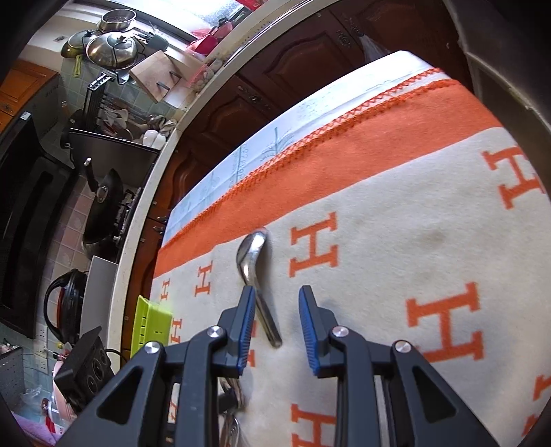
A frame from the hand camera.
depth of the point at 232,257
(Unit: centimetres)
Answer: 23.9 cm
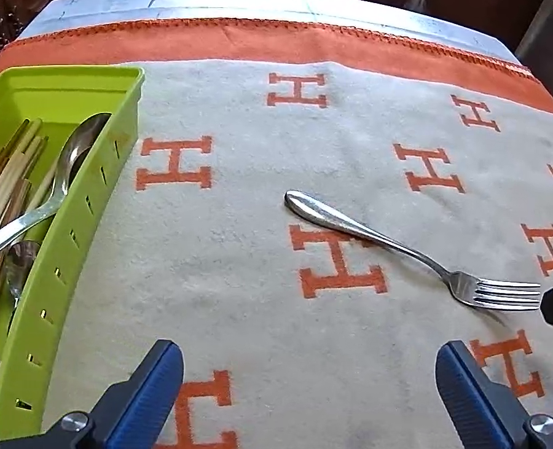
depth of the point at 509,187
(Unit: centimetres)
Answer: 25.8 cm
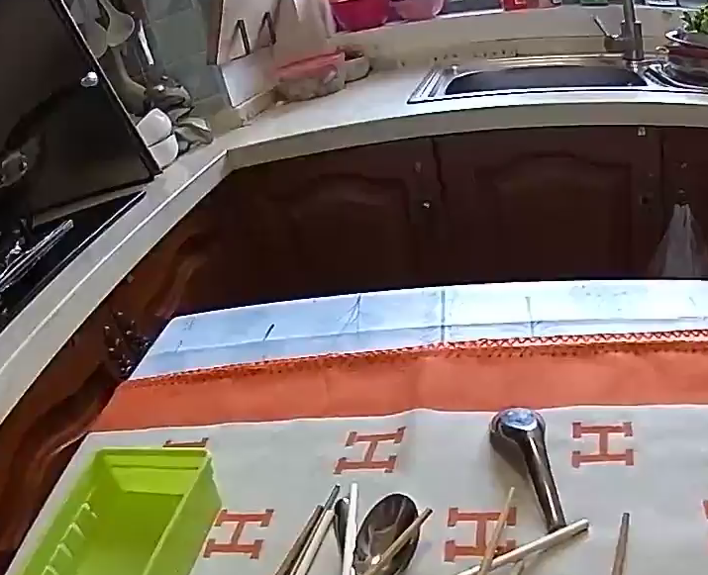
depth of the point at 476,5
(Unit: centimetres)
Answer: 138.1 cm
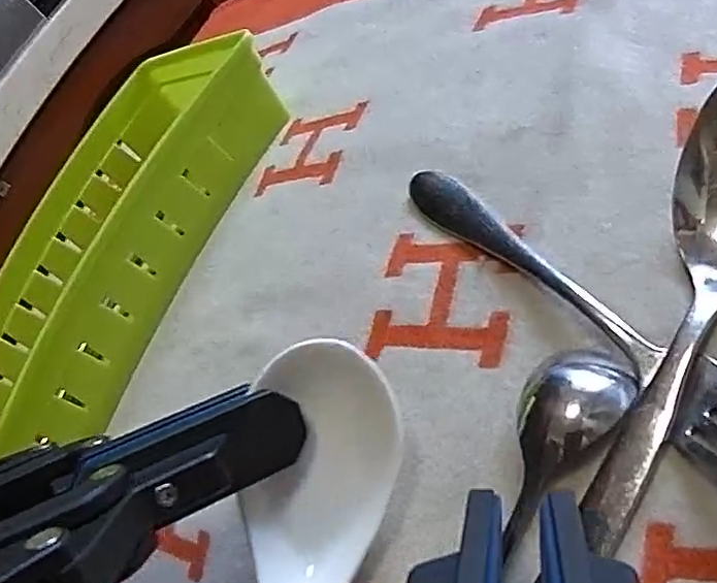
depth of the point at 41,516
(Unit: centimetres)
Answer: 10.4 cm
